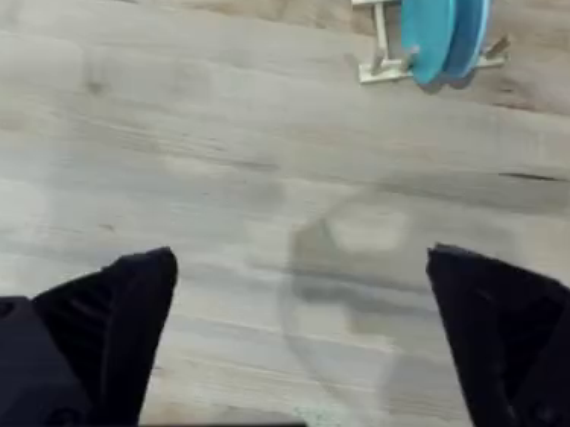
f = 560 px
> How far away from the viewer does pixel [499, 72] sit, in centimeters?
50 centimeters
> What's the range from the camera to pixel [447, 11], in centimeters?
39 centimeters
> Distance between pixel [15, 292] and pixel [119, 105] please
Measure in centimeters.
20 centimeters
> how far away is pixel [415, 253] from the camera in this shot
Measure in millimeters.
506 millimeters
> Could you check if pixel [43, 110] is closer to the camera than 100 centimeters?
yes
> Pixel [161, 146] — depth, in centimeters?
52 centimeters
